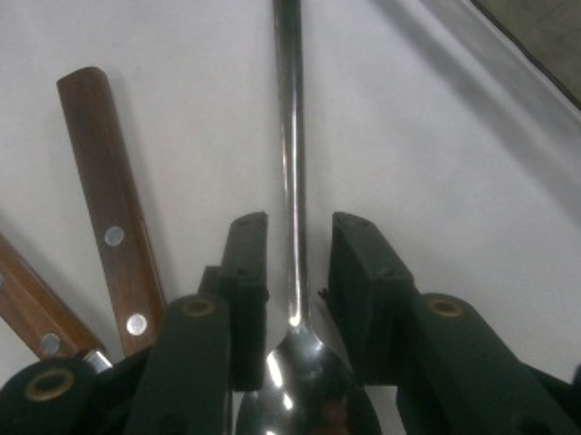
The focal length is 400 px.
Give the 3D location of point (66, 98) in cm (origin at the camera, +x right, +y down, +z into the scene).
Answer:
(-7.5, -4.0, 12.6)

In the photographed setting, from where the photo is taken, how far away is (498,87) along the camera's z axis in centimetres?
12.8

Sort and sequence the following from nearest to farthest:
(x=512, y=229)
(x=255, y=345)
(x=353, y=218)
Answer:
(x=255, y=345), (x=353, y=218), (x=512, y=229)

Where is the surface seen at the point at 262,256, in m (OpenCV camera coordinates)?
(-0.006, 0.008, 0.080)

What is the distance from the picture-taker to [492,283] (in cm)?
11.4

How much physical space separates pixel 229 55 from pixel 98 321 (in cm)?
9.9

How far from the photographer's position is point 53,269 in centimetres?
12.3

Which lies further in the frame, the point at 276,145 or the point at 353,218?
the point at 276,145

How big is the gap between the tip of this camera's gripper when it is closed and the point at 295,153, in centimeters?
2.9

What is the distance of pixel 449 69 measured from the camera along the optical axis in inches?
5.16

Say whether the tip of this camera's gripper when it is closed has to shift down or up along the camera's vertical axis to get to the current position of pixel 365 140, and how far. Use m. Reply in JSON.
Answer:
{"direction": "up", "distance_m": 0.031}

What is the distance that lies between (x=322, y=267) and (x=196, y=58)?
0.085 m

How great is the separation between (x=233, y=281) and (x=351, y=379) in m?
0.034

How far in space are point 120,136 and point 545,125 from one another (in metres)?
0.133

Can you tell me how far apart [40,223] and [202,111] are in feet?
0.218

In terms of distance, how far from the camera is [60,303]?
113mm

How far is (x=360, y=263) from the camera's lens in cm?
7.6

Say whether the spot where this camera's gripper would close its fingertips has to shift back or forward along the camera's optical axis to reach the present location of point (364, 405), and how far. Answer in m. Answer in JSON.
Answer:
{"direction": "back", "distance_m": 0.030}

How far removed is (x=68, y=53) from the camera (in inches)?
5.61

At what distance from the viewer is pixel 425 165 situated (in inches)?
4.87

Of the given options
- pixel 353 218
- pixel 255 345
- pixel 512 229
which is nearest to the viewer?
pixel 255 345

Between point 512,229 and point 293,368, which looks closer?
point 293,368

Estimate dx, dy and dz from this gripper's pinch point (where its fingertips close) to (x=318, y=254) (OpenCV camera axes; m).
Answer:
(0.007, 0.005, 0.007)

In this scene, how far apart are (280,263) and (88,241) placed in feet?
0.208

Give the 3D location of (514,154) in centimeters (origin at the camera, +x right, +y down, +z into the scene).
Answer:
(6.7, -1.9, 12.3)

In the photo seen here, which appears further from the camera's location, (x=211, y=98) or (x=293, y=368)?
(x=211, y=98)

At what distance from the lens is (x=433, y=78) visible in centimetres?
13.1
